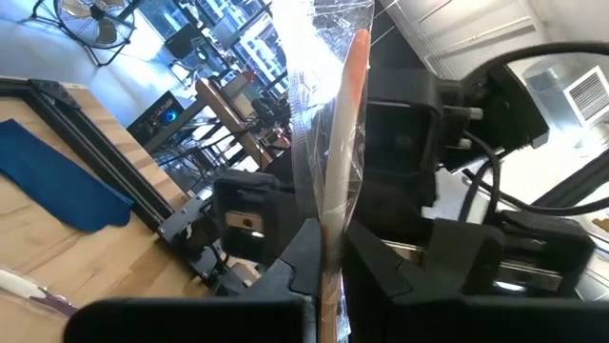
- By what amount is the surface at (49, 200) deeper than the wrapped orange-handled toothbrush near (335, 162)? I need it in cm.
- 31.2 centimeters
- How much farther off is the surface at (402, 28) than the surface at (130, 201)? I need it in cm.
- 366.9 centimeters
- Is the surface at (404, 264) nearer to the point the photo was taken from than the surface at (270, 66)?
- yep
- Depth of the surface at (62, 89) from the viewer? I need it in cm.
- 55.6 centimeters
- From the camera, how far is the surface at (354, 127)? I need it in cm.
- 9.8 centimeters
